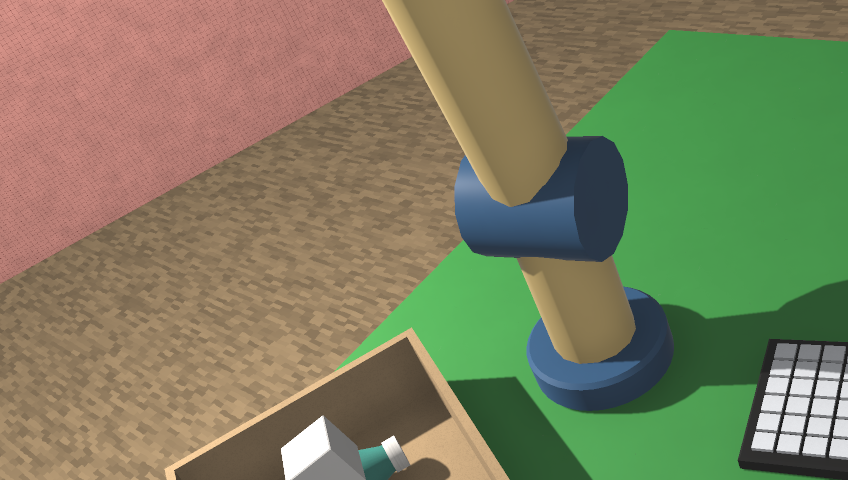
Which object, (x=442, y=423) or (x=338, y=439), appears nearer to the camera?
(x=338, y=439)

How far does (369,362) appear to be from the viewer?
3.172 ft

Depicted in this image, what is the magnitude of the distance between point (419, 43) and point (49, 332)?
284.1 centimetres

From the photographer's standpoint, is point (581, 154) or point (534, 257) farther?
point (534, 257)

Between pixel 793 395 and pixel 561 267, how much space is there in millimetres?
210

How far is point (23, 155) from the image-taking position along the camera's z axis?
3480 mm

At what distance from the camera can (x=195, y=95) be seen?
360.0 cm

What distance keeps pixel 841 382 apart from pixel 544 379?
0.24m

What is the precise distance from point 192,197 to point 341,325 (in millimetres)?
1118

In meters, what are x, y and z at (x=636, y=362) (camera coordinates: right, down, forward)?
(0.182, 0.105, 0.892)

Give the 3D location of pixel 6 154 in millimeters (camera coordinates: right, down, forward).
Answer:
(-1386, -284, 3458)

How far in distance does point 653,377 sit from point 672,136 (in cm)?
38.1

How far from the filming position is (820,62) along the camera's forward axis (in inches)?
46.90

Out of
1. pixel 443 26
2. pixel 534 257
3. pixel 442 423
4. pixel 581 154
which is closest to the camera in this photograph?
pixel 443 26

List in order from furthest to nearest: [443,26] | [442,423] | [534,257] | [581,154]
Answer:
1. [442,423]
2. [534,257]
3. [581,154]
4. [443,26]

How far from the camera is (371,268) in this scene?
2886 millimetres

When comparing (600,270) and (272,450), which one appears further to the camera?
(272,450)

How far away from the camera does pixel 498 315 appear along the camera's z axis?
1.06m

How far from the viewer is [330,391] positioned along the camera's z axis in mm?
966

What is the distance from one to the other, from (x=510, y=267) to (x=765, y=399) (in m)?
0.35

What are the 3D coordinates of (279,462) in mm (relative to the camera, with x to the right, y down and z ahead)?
(-136, 210, 984)

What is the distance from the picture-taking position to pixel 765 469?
2.624ft

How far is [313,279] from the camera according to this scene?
9.678ft
